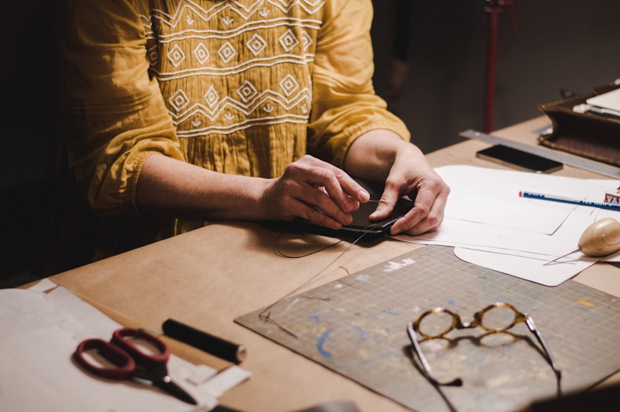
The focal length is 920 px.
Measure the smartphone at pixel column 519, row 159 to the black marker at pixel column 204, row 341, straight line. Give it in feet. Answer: I'd say 2.5 ft.
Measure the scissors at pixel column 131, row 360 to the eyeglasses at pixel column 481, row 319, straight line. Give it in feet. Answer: I'd say 1.2 ft.
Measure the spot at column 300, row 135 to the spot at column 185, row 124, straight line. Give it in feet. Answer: I'd say 0.7 ft.
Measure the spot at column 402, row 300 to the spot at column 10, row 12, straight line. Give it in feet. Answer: I'd say 2.8 ft.
